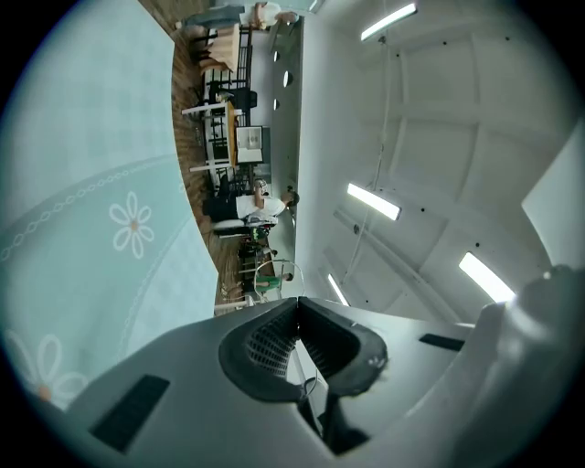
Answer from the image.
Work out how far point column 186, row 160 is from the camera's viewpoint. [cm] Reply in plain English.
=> The range from the camera to point column 186, row 160 is 168.3 cm.
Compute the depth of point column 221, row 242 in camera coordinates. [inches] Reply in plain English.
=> Seen from the camera, point column 221, row 242 lies at a depth of 124.6 in.
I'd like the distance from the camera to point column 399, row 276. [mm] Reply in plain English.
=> From where the picture was taken, point column 399, row 276 is about 2259 mm away.
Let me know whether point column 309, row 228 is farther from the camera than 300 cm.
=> yes
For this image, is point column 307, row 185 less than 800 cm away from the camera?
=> yes
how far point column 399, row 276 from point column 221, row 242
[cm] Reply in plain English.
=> Measured point to point, point column 399, row 276 and point column 221, row 242 are 401.7 cm apart.
